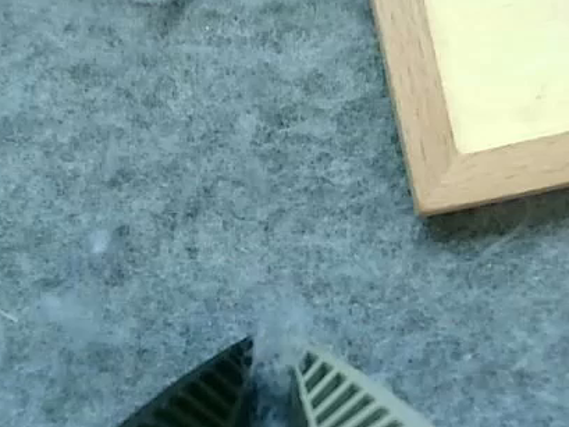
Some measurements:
How far off is point (441, 199) from whoever took this picture (cm)? Number only. 12.4
How far off is point (475, 398) from whoever took this picture (cm)? Number only. 12.5
How far off is point (566, 326) from whoever took this picture (cm)? Number only. 12.4
